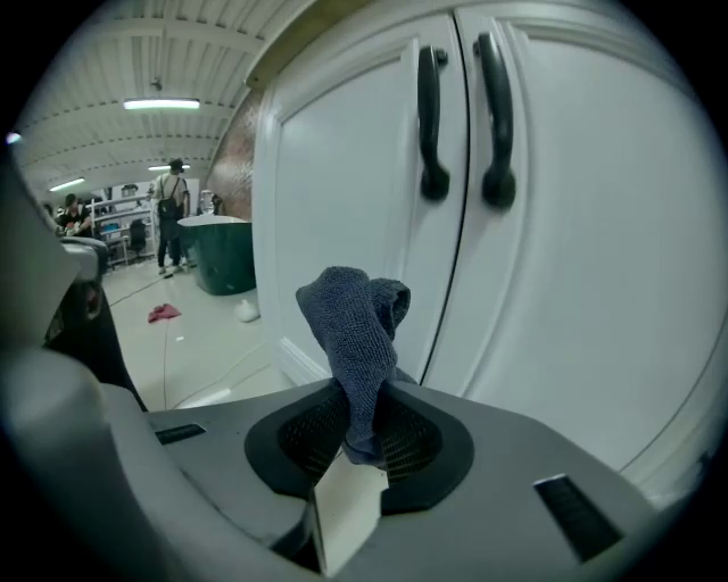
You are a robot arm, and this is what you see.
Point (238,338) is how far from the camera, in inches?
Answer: The camera is 26.1 inches from point (238,338).
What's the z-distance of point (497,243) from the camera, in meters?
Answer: Estimated at 0.081 meters.
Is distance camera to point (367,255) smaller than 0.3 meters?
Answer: Yes.
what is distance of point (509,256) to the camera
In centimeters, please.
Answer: Point (509,256) sits about 7.8 centimeters away.
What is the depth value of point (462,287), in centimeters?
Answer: It's roughly 9.9 centimeters from the lens.
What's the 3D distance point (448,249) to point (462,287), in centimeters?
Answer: Around 2.5 centimeters, point to point.
